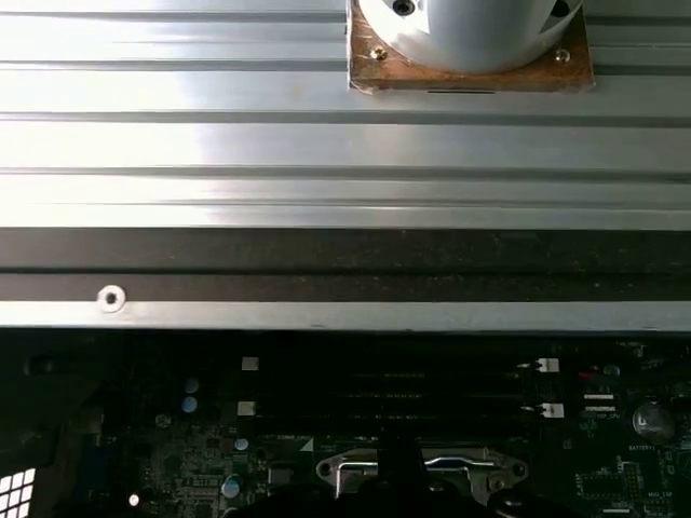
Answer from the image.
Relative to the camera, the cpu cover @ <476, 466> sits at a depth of 20.5 centimetres.
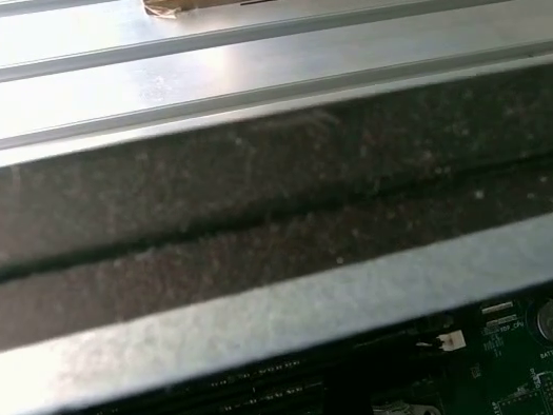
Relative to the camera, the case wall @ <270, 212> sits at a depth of 3.3 centimetres.
